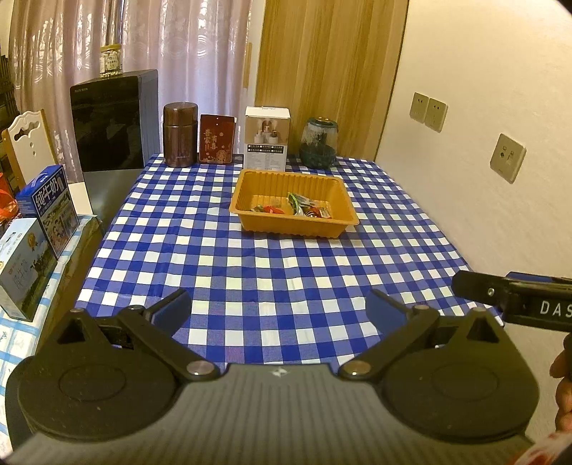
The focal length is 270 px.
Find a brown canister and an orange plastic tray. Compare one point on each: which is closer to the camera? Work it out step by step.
Brown canister: at (180, 133), depth ≈ 73.3 cm
Orange plastic tray: at (266, 223), depth ≈ 56.4 cm
Depths: 56.4 < 73.3
Closer to the camera: orange plastic tray
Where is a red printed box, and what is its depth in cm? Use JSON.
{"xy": [217, 143], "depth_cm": 79.2}
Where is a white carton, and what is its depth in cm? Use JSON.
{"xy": [266, 137], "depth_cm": 76.7}
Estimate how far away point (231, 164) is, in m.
0.85
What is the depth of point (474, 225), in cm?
54.7
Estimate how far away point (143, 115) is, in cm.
87.7
